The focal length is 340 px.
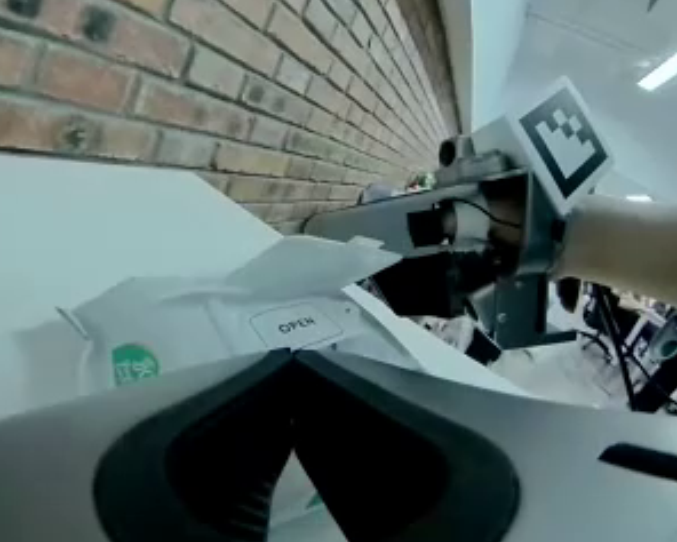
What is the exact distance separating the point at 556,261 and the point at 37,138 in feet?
1.487

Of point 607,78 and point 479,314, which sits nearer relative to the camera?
point 479,314

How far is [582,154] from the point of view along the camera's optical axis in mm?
176

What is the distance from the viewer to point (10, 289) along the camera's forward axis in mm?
163

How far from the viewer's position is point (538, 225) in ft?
0.583

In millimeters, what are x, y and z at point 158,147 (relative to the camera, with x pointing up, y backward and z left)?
(159, -402, 241)

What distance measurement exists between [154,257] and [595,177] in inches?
13.01

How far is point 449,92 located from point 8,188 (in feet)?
7.032

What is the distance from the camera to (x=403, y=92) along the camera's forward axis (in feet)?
3.807

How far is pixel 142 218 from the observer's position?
1.022ft

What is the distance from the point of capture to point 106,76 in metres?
0.276

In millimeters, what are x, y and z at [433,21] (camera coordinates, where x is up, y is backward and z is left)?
(876, -1029, -375)

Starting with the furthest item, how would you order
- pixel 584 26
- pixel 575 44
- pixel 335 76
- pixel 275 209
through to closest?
pixel 575 44
pixel 584 26
pixel 275 209
pixel 335 76

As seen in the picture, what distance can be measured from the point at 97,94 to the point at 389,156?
130.7cm

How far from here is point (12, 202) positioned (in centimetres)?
20.7

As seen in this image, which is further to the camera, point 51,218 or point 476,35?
point 476,35

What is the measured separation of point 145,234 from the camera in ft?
0.968

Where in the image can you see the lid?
(296,325)
